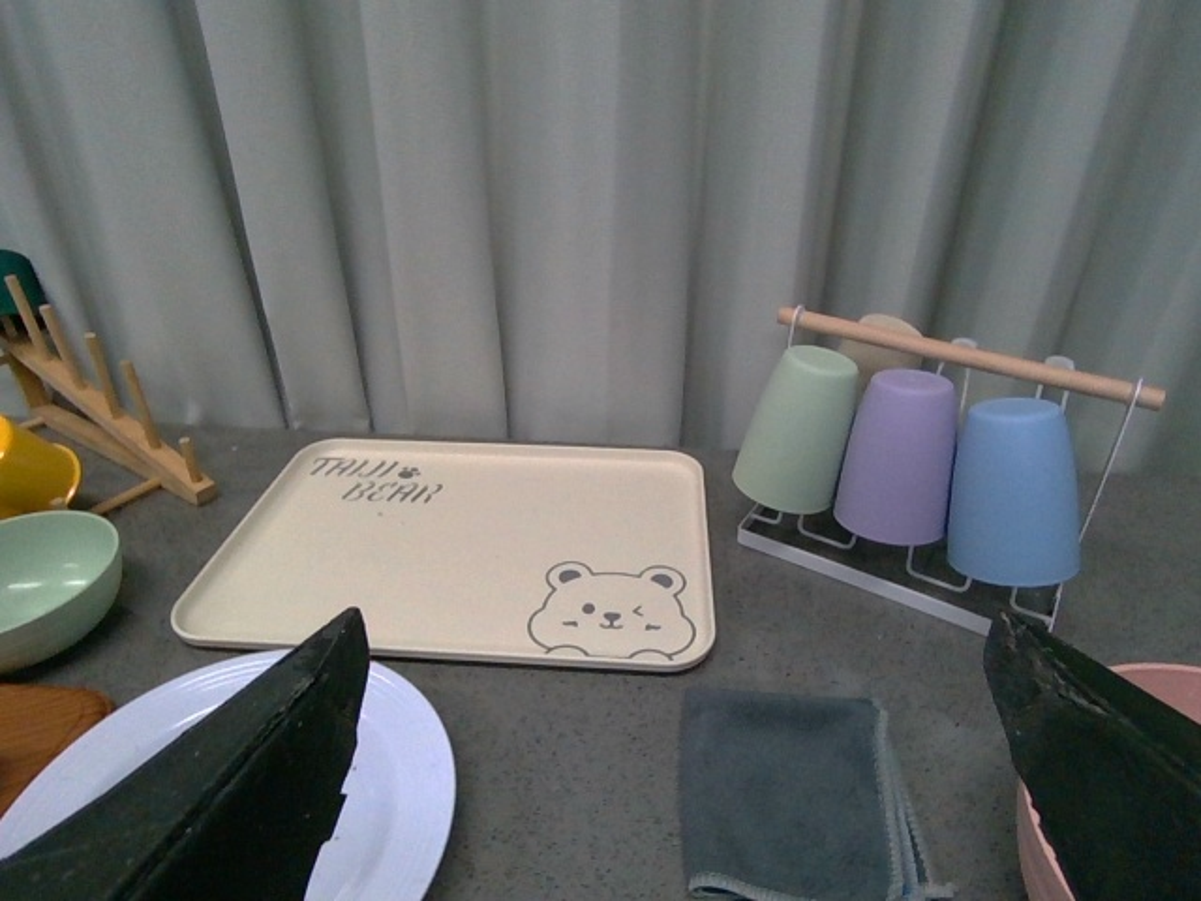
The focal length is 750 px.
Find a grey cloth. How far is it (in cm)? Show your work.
Location: (794, 802)
Endpoints: (680, 794), (905, 794)
Size in the image = 905 - 680 = 225 px
Real size ≈ 12.1 cm
Depth = focal length · real size / size in the image = 750 · 12.1 / 225 = 40.3 cm
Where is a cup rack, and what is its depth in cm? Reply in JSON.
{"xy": [914, 577], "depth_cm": 55.9}
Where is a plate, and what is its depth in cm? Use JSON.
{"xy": [385, 849], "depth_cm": 35.8}
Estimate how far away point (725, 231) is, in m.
0.671
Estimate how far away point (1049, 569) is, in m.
0.464
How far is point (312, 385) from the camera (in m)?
0.732
